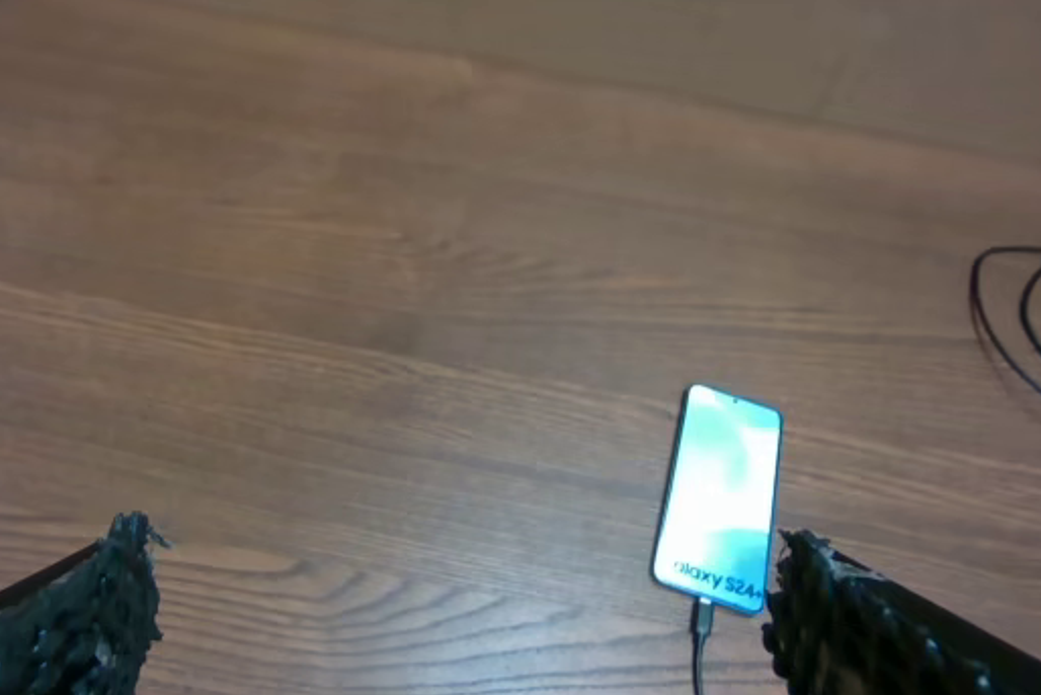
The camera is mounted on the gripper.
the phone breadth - 78 millimeters.
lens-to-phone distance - 471 millimeters.
